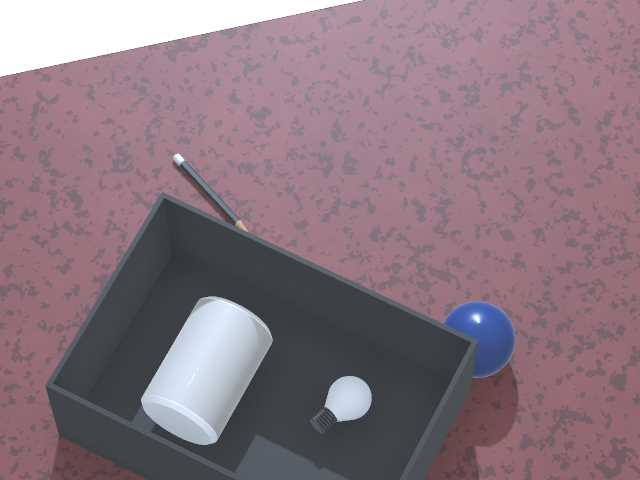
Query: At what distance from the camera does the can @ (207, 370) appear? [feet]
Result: 7
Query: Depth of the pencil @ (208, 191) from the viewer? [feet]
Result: 7
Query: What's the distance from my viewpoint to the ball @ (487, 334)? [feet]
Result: 7
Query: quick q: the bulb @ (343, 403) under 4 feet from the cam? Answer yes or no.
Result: No.
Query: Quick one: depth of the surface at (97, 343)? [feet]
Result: 7
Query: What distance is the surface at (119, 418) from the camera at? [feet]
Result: 6
